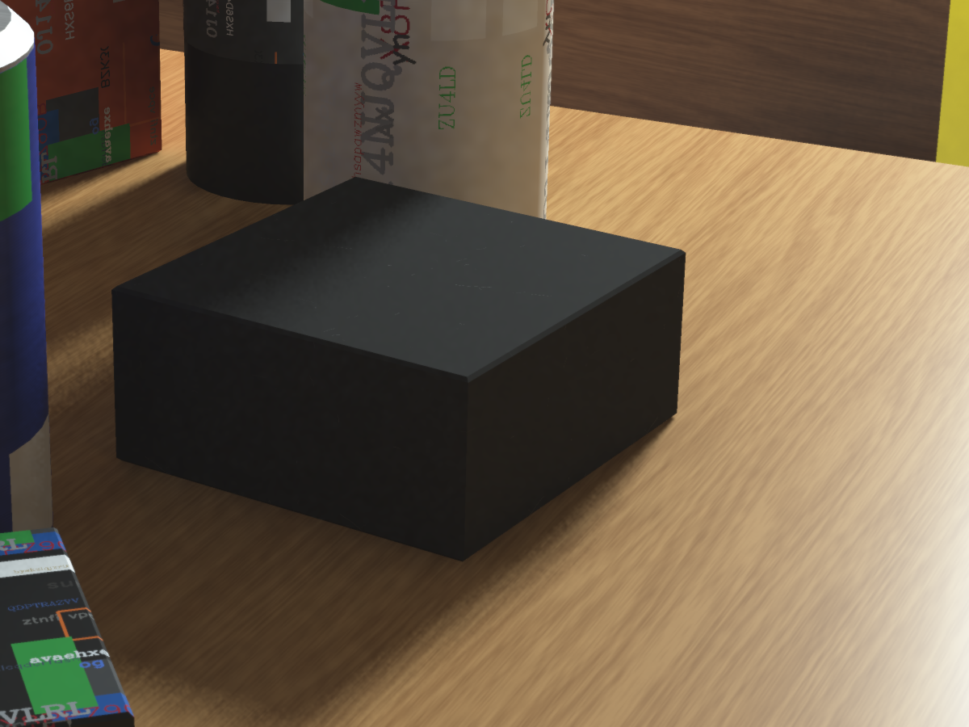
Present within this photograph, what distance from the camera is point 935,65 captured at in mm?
3455

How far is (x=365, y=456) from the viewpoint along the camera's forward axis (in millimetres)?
562

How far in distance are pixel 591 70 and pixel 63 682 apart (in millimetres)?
3323

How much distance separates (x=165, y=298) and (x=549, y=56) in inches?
6.24

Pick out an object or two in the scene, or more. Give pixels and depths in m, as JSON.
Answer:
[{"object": "box", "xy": [398, 362], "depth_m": 0.550}]

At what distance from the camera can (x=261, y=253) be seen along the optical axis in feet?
1.99

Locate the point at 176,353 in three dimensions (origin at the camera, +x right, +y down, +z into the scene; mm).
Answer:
(-65, -2, 581)

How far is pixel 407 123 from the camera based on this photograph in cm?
67.9

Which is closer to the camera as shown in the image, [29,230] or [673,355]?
[29,230]

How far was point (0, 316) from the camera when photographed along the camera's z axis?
0.52m

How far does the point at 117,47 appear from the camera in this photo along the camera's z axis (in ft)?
2.55

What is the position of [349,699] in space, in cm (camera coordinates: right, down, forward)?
(-2.5, 6.1, 50.5)

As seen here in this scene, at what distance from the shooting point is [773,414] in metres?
0.63

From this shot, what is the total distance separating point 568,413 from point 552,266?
3.7 cm

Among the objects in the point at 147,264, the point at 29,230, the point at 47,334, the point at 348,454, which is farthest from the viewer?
the point at 147,264

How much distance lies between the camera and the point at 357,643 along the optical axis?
0.53 metres

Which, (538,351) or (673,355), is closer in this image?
(538,351)

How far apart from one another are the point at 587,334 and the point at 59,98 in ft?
0.79
